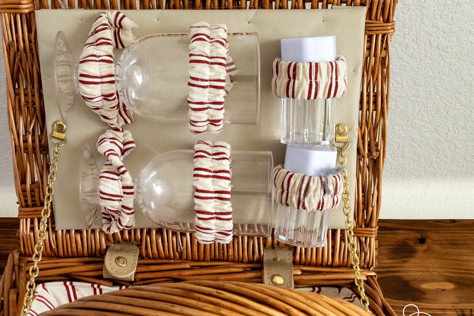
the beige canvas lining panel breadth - 26 cm
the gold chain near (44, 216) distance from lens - 57 cm
